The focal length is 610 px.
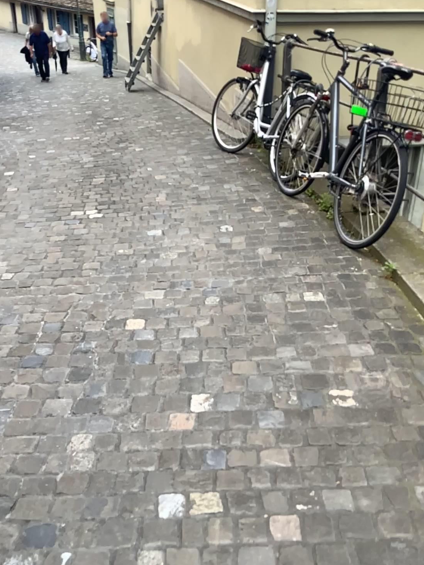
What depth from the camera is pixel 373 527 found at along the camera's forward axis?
1.74 metres

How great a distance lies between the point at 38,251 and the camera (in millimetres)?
3773

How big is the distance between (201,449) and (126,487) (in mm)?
288

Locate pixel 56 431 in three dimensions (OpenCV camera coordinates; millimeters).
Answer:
(-547, 525, 2173)

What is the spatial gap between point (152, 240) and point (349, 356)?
5.60ft

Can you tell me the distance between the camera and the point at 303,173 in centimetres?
439

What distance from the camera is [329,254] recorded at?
3.52m

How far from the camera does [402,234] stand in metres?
3.65

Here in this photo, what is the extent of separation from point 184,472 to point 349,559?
575mm

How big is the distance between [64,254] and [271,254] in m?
1.24

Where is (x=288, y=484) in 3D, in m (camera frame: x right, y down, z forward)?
(0.24, 0.62, 1.91)

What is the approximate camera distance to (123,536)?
1743mm

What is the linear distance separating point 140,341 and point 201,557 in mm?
1184

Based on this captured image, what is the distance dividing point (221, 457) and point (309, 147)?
2.88 meters

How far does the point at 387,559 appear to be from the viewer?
1645 millimetres

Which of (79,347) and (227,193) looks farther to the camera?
(227,193)

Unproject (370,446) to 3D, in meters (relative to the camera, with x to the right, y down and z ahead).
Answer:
(0.53, 0.55, 2.06)

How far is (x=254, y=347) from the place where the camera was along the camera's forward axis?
2.66 metres

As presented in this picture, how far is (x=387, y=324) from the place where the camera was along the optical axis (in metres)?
2.78
